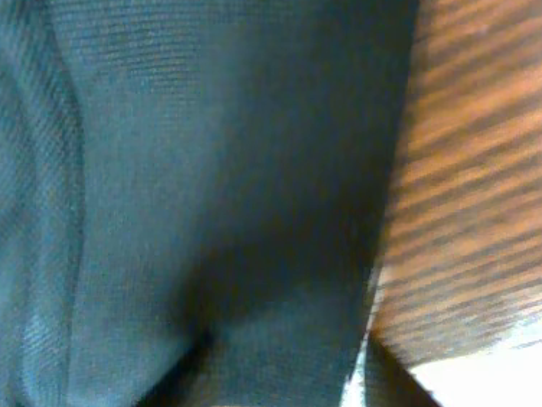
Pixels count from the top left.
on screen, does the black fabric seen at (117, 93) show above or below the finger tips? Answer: above
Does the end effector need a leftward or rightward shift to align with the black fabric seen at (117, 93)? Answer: left
